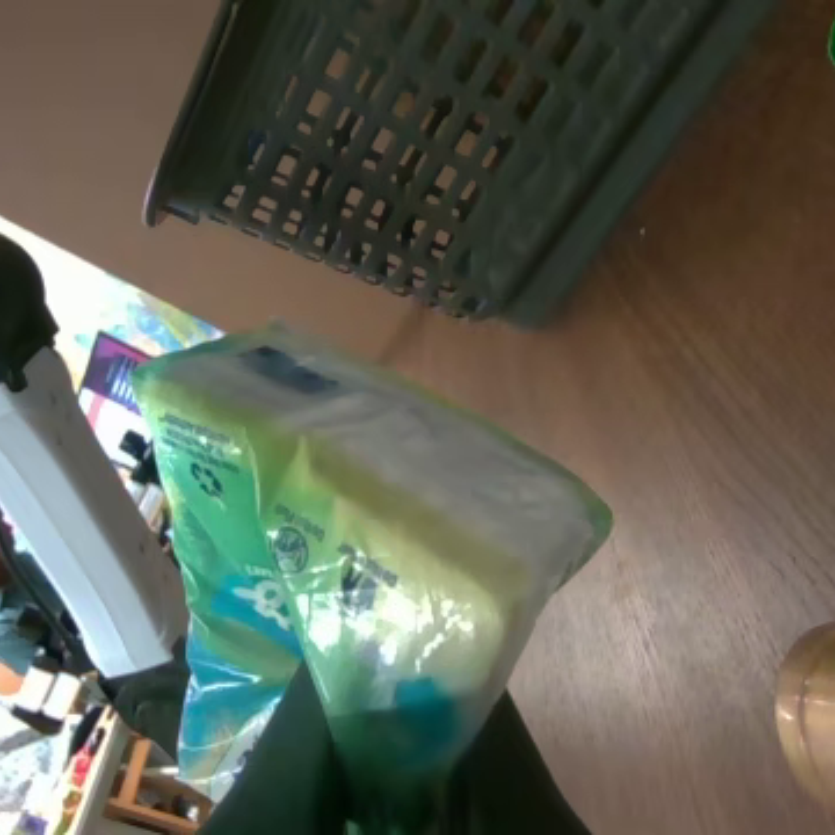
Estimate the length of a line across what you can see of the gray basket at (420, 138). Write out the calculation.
Physical size ≈ 31.9 cm
Edges: (161, 162), (657, 162)
Apparent size = 657 - 161 = 496 px
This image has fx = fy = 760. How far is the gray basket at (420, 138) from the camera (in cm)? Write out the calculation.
Depth = focal length × physical size / apparent size = 760 × 31.9 / 496 = 48.9 cm
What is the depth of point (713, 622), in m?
0.281
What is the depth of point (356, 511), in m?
0.075
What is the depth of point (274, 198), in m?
0.484
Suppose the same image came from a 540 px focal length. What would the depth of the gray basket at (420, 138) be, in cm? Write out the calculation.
Depth = focal length × physical size / apparent size = 540 × 31.9 / 496 = 34.7 cm
